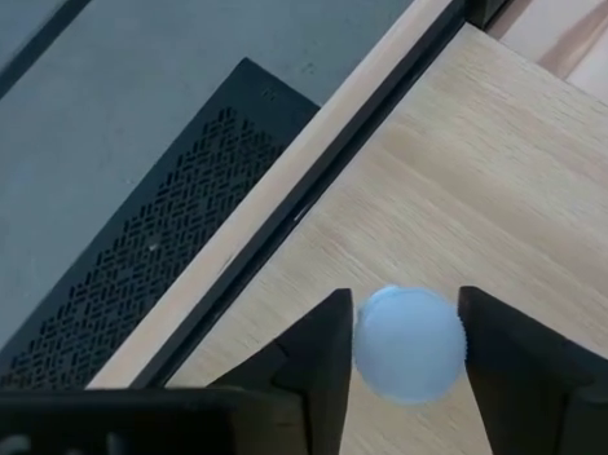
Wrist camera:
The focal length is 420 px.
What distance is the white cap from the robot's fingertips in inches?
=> 0.7 inches.
